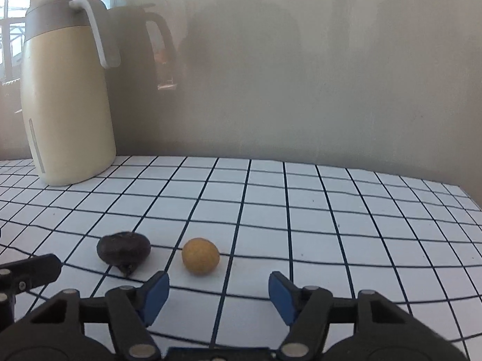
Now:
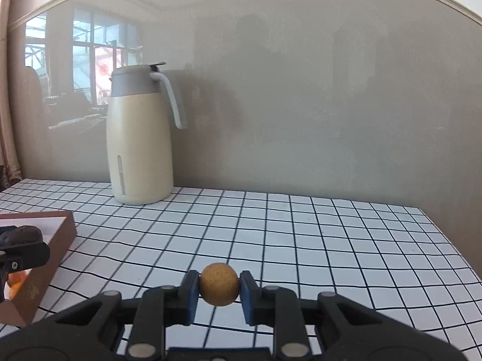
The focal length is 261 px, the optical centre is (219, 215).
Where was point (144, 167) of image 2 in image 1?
[63, 131]
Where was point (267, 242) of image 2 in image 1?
[239, 247]
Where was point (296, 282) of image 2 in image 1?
hidden
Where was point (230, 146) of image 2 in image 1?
[194, 93]
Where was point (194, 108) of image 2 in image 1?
[142, 46]
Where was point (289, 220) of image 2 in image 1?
[281, 200]
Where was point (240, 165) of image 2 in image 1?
[210, 120]
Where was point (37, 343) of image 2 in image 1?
on the gripper
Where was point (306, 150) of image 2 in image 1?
[308, 96]
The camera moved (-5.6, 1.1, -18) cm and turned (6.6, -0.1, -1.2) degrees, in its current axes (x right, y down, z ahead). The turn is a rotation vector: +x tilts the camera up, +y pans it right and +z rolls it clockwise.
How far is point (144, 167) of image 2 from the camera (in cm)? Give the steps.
In image 1: (63, 131)
Lens distortion: too large to triangulate
Estimated depth ≈ 46.7 cm
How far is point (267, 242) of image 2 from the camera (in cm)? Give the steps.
In image 1: (239, 247)
Lens distortion: small
Without the rotation = (239, 247) rotated by (-6.6, 0.1, 1.2) degrees = (239, 279)
Parallax in y = 279 - 242 = 37 px
Pixels from centre = 279 - 215 = 64 px
Depth = (focal length * move down - pixels from centre * move ahead) / parallax = (261 * 1.1 - 64 * (-18)) / 37 = (287.1 - (-1152)) / 37 = 1439.1 / 37 = 38.9 cm
